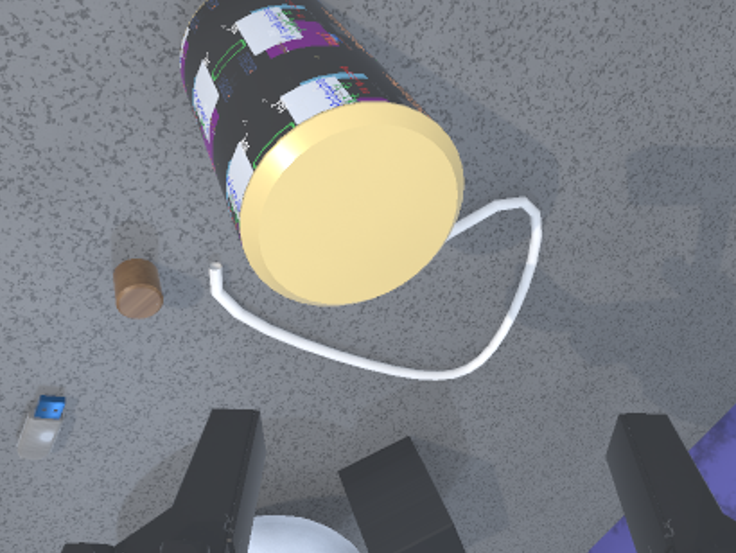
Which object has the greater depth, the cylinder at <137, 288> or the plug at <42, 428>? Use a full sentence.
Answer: Of the cylinder at <137, 288> and the plug at <42, 428>, the more remote from the camera is the plug.
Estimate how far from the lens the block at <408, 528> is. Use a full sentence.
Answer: The image puts the block at <408, 528> at a depth of 0.422 m.
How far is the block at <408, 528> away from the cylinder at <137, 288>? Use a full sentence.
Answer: The straight-line distance between the block at <408, 528> and the cylinder at <137, 288> is 0.242 m.
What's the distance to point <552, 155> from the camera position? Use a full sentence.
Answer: Along the camera's viewing axis, point <552, 155> is 0.356 m out.
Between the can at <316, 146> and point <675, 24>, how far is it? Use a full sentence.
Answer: From point <675, 24> to the can at <316, 146> it is 0.257 m.
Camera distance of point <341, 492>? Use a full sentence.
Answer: From the viewpoint of this photo, point <341, 492> is 0.486 m away.
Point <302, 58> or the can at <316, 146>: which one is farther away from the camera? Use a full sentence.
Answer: Between point <302, 58> and the can at <316, 146>, the more distant from the lens is point <302, 58>.
